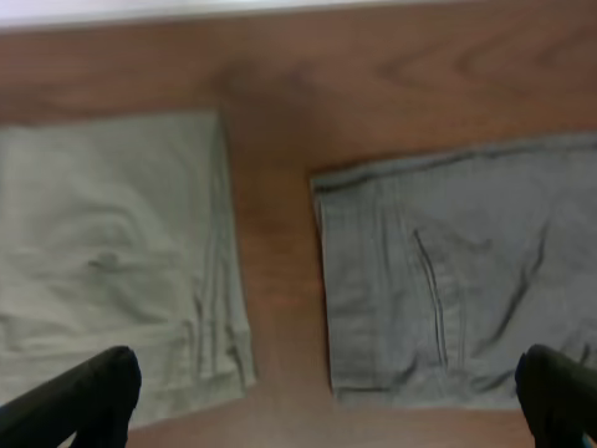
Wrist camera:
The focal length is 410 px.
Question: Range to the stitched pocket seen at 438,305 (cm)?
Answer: 36.3

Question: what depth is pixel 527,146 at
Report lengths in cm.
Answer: 42.9

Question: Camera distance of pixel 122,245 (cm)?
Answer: 37.8

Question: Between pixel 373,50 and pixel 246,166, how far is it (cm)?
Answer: 20.4

